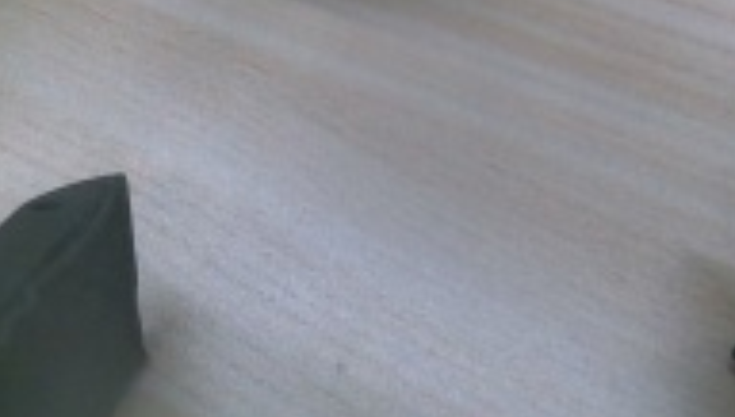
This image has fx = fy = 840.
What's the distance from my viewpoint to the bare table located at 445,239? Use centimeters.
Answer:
About 11.4 cm from the camera.
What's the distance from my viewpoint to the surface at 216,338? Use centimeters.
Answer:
About 10.8 cm from the camera.
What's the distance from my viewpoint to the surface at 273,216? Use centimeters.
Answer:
About 11.5 cm from the camera.
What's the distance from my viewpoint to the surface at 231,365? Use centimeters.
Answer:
About 10.6 cm from the camera.
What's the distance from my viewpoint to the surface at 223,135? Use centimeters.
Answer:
About 12.1 cm from the camera.
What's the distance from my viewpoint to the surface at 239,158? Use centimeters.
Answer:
About 11.9 cm from the camera.
